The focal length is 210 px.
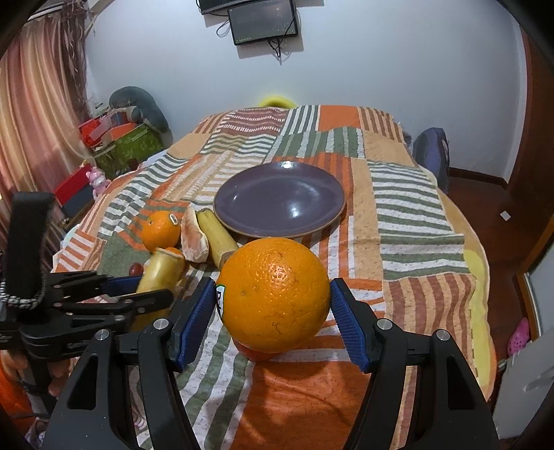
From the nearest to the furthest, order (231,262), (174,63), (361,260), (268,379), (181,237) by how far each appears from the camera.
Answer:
1. (231,262)
2. (268,379)
3. (361,260)
4. (181,237)
5. (174,63)

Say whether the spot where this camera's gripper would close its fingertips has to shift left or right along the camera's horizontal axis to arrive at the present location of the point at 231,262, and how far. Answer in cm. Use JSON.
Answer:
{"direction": "left", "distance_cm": 2.2}

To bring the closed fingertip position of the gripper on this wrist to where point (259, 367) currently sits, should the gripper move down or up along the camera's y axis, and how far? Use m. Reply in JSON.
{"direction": "down", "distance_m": 0.082}

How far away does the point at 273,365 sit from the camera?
158mm

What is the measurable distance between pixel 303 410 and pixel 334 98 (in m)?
1.44

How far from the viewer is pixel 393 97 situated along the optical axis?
995 millimetres

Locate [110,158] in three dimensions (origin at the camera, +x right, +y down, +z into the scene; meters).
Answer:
(-1.198, -0.535, 1.204)

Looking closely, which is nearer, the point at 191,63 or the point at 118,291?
the point at 118,291

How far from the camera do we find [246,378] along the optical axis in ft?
0.49

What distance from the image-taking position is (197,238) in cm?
24.4

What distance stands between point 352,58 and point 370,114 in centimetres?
82.3

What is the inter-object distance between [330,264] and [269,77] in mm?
1323

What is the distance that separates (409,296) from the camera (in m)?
0.17

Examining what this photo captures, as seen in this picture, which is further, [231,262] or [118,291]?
[118,291]

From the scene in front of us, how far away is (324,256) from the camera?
24.5 cm

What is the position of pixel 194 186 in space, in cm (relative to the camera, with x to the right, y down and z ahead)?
(-14.1, -7.9, 37.3)

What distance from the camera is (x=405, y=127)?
3.641ft

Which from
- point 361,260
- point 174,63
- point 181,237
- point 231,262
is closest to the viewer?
point 231,262

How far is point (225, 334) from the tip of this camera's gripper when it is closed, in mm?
95

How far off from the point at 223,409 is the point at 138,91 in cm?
181.7

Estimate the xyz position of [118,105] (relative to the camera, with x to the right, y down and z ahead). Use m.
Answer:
(-1.210, -0.990, 1.163)

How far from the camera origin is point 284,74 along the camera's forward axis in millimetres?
1076

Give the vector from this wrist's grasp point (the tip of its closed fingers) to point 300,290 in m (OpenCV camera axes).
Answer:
(0.012, -0.009, -0.035)

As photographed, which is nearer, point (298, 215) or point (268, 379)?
point (268, 379)

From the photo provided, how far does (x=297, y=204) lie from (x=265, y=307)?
22.9 centimetres

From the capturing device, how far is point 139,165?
103.6 centimetres

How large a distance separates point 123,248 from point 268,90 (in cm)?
129.8
